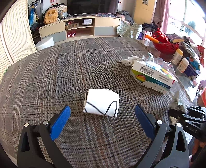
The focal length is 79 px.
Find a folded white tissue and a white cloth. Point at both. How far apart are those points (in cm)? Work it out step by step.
Folded white tissue: pixel (101, 102), depth ≈ 13.0 cm
White cloth: pixel (109, 108), depth ≈ 13.1 cm
Difference across the image ≈ 1.8 cm
Depth difference = 13.1 − 13.0 = 0.1 cm
Straight-line distance = √(difference across the image² + depth difference²) = √(1.8² + 0.1²) = 1.8 cm
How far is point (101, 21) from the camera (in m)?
1.049
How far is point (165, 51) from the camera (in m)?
0.340
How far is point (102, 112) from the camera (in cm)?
12.7
